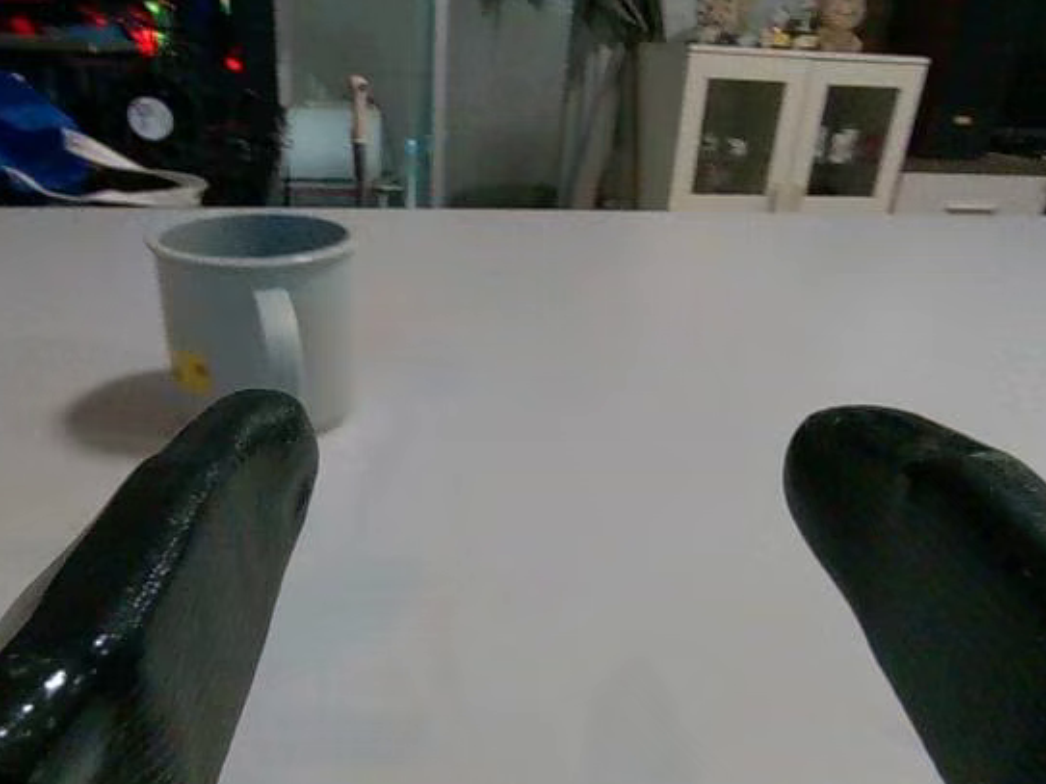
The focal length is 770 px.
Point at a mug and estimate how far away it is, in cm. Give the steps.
Position in the image: (255, 286)
Edge pixels: (165, 320), (350, 323)
Size in pixels = sqrt((350 - 165)^2 + (323 - 320)^2) = 185 px
Actual size ≈ 7.1 cm
Distance from the camera = focal length * actual size / size in pixels = 770 * 7.1 / 185 = 29.6 cm
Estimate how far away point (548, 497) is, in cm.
28.8
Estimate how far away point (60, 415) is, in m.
0.323
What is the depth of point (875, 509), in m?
0.084
